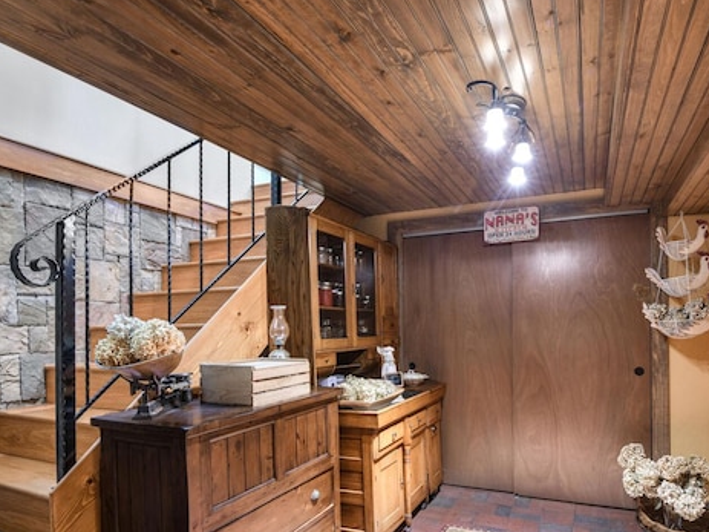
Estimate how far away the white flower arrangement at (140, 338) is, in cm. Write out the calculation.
Edge pixels: (94, 355), (184, 335)
True size ≈ 35.3 cm
Size in the image = √((184 - 94)² + (355 - 335)²) = 92 px
Focal length ≈ 480 px
Depth = focal length × true size / size in the image = 480 × 35.3 / 92 = 184.2 cm
